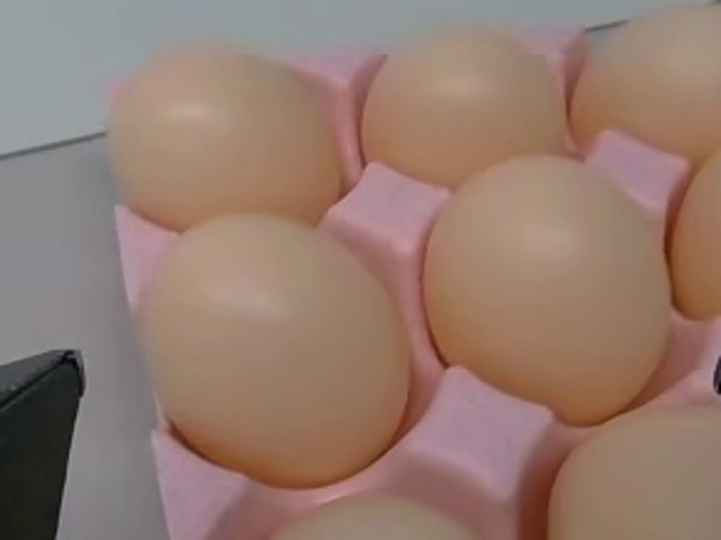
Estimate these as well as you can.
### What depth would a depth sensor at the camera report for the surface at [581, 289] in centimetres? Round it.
15 cm

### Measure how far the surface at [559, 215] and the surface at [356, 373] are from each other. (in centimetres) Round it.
4 cm

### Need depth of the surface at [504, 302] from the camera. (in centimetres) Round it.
15 cm

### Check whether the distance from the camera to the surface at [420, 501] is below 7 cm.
No

